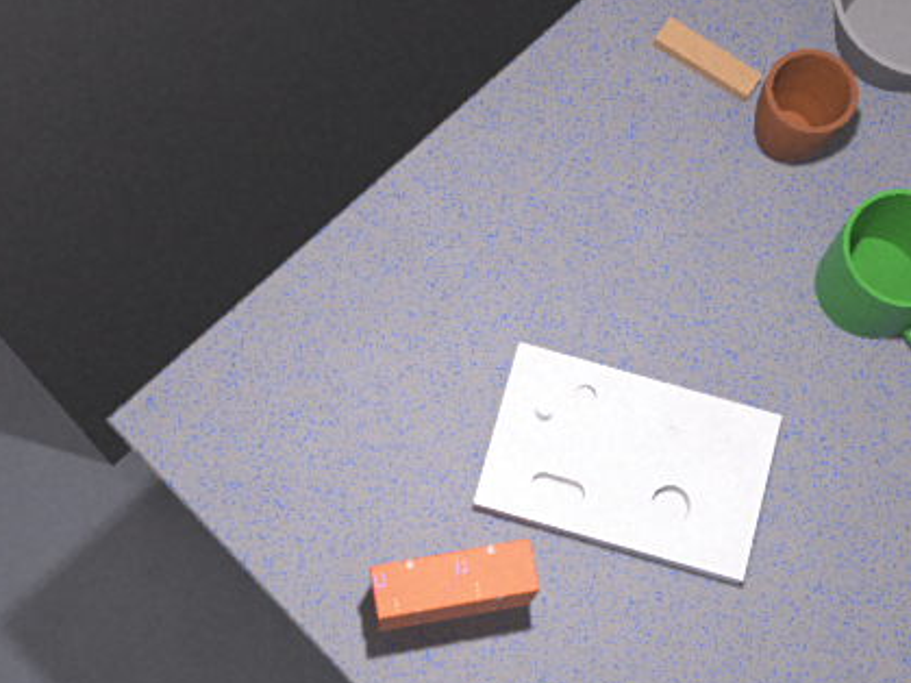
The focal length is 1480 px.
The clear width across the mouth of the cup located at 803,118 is 5 centimeters.
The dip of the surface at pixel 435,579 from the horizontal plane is 0°.
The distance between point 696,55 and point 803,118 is 9 centimeters.
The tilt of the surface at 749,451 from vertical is 90°.
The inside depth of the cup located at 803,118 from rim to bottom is 7 centimeters.
